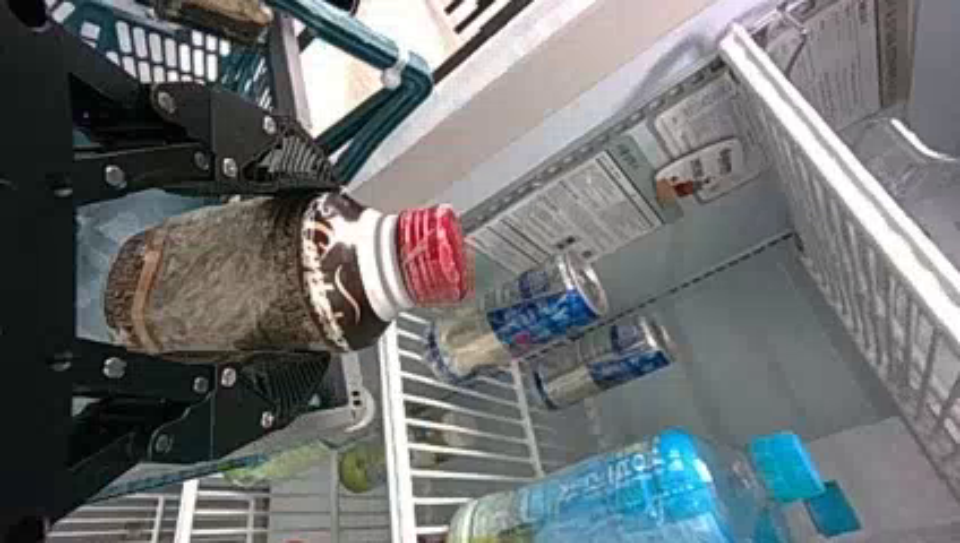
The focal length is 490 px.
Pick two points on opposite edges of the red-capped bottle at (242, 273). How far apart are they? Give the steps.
Real size ~ 13.9 cm
Edge pixels: (109, 275), (469, 270)
Size in the image = sqrt((469 - 109)**2 + (275 - 270)**2) = 360 px
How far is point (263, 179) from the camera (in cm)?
14.9
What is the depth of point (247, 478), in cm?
47.5
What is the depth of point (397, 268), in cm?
18.0
